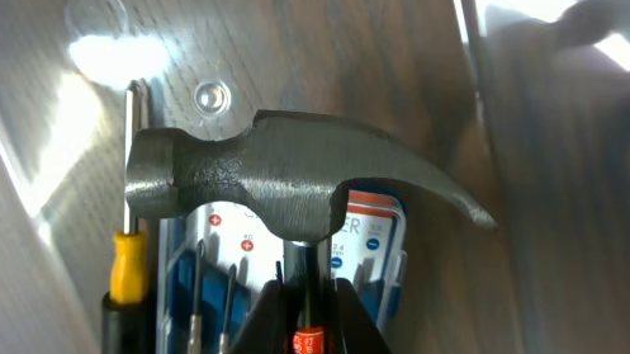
Q1. Looking at this photo, what's the depth of pixel [115, 327]? I need it in mm.
A1. The camera is 137 millimeters from pixel [115, 327].

Q2. If I'm looking through this camera, how far away is pixel [148, 300]? I need it in mm.
A2. About 142 millimeters from the camera.

Q3. From where this photo was taken, how far away is pixel [597, 295]? I need it in mm.
A3. The depth is 141 millimeters.

Q4. Between pixel [356, 89] and pixel [164, 286], how far is it? I need it in mm.
A4. It comes to 90 millimeters.

